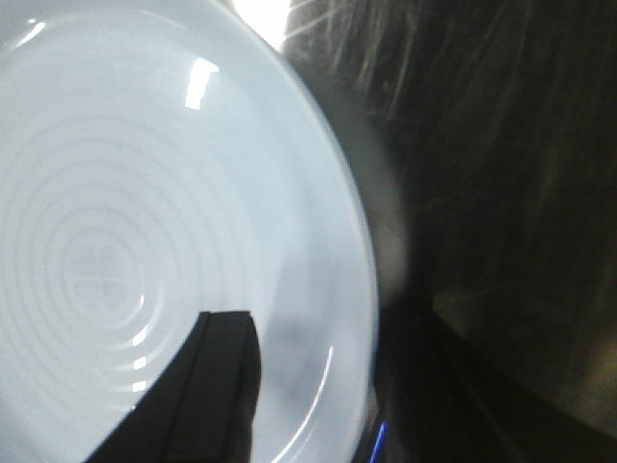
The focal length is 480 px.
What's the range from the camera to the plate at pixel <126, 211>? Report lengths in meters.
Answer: 0.171
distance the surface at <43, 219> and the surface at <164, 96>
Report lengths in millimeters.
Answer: 69
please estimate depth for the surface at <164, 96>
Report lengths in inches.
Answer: 6.4
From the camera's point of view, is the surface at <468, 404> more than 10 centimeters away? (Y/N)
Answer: N.
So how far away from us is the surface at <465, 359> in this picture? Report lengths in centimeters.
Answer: 9.0
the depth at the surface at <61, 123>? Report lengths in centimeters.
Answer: 17.5
